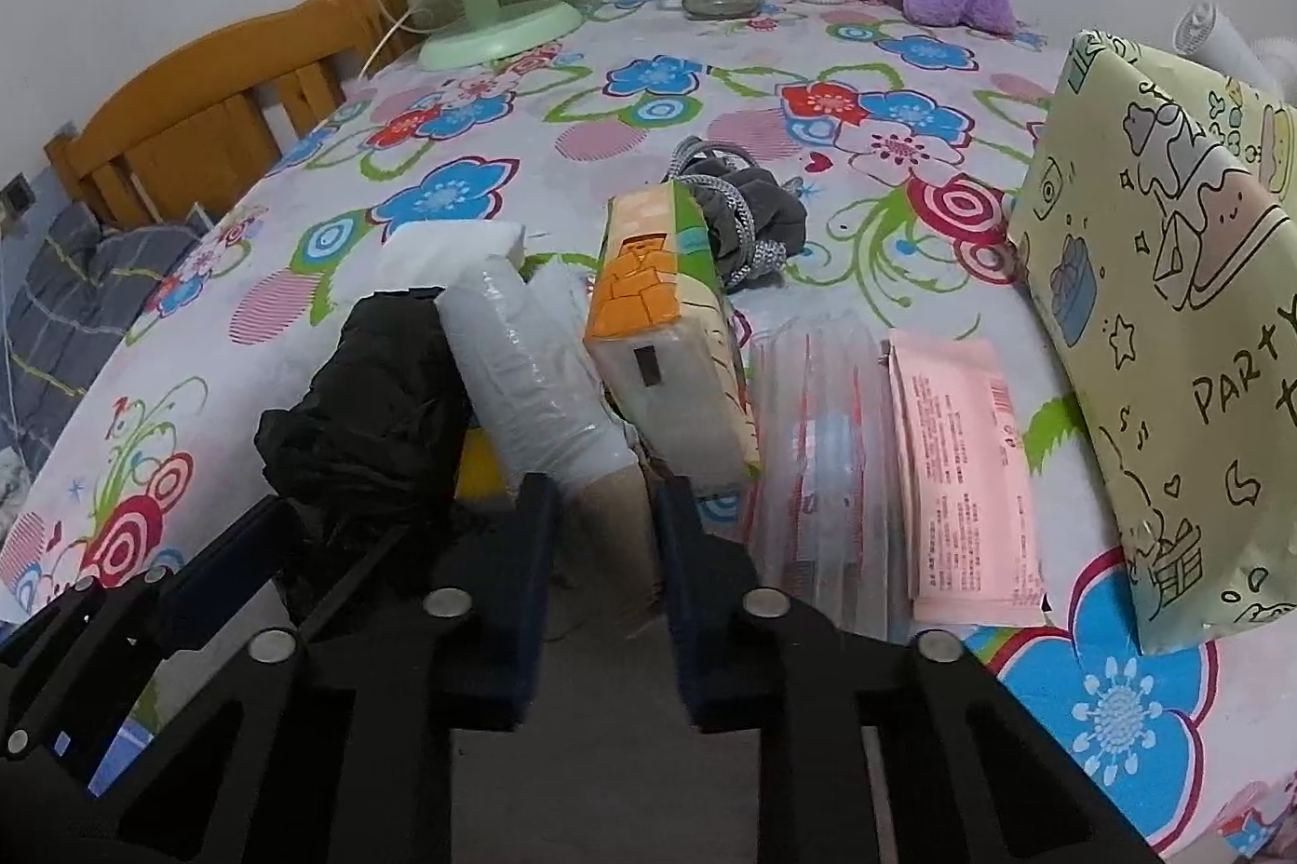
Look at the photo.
* **gripper opening for the yellow patterned box at x=662, y=347:** 2.9 centimetres
* **d(the pink packet at x=962, y=465, the yellow patterned box at x=662, y=347):** 8.8 centimetres
* **the yellow patterned box at x=662, y=347 overall length:** 8.0 centimetres
